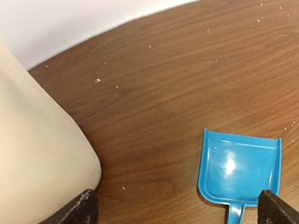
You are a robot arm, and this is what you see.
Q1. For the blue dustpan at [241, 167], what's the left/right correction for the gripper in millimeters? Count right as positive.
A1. 96

